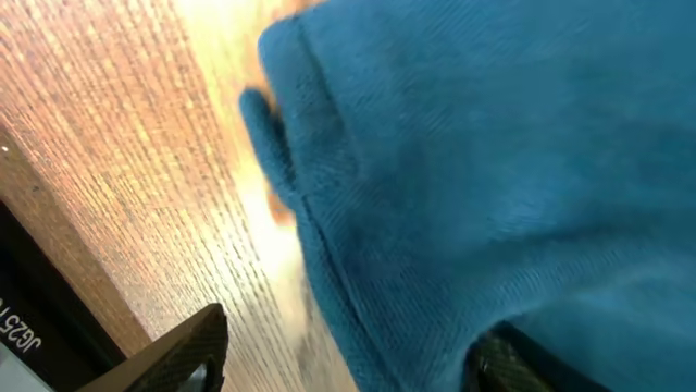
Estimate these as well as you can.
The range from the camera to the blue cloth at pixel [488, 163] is 0.08 meters.
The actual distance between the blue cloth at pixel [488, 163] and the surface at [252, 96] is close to 0.06 meters.
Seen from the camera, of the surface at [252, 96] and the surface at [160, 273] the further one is the surface at [160, 273].
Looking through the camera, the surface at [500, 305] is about 0.08 meters away.
